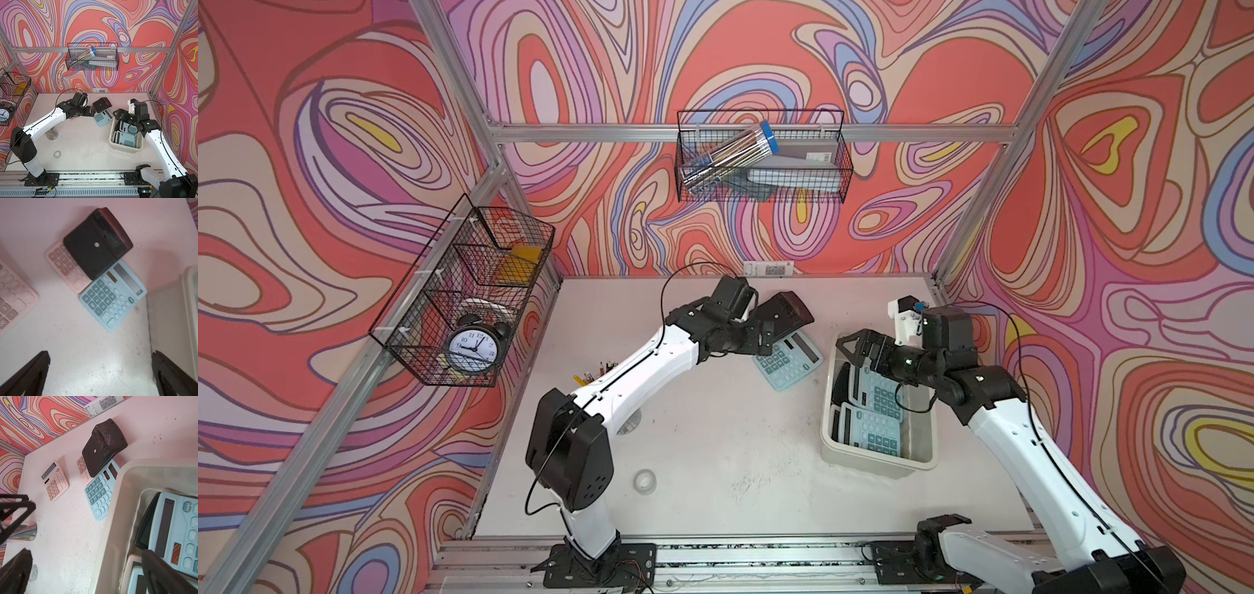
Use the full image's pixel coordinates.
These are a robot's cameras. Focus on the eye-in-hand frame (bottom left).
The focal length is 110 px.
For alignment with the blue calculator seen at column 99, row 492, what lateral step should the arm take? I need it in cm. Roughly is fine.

3 cm to the right

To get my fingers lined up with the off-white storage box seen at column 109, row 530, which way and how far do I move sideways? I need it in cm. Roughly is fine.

3 cm to the right

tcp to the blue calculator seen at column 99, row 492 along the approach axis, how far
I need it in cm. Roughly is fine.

26 cm

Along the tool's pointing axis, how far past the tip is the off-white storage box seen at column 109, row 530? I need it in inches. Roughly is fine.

3 in

